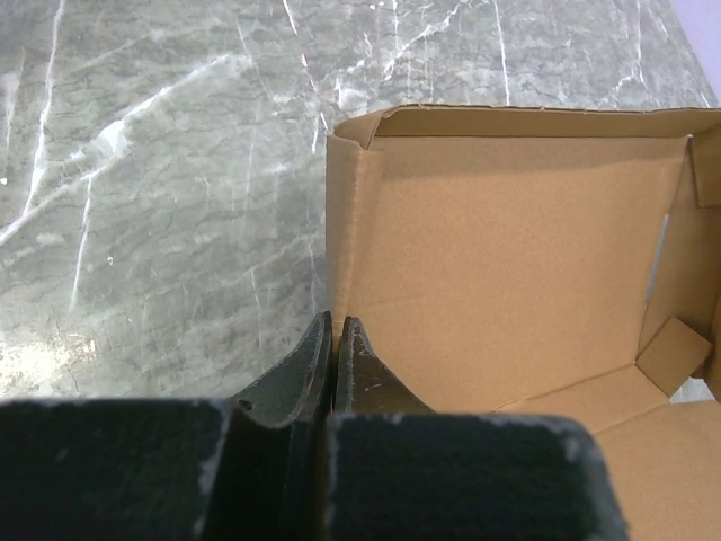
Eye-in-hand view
Prompt: Is point <156, 303> nearer to the camera than point <430, 32>, or the other way round?
Response: point <156, 303>

Prompt: what depth is point <95, 99> at
Response: 20.2 cm from the camera.

Prompt: In terms of distance from the camera, by what margin does point <393, 47> exceed point <662, 116>?
Response: Roughly 12.0 cm.

Prompt: point <438, 115> or point <41, 78> nearer to camera
Response: Closer: point <438, 115>

